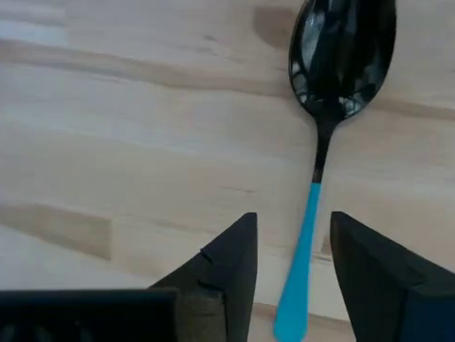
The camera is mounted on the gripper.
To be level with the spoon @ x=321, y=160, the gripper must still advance 5 centimetres.
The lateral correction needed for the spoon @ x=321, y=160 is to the right.
